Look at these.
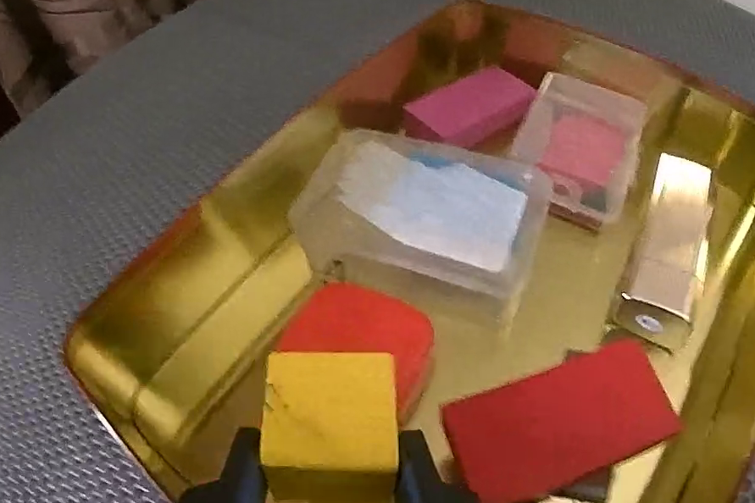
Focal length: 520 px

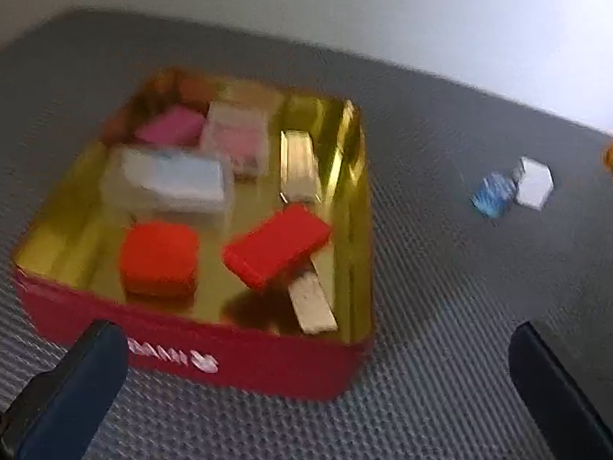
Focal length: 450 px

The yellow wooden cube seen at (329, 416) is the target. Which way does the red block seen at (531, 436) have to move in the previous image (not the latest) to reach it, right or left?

left

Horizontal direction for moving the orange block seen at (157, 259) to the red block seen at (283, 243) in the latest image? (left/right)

right

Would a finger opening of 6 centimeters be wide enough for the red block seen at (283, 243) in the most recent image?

yes

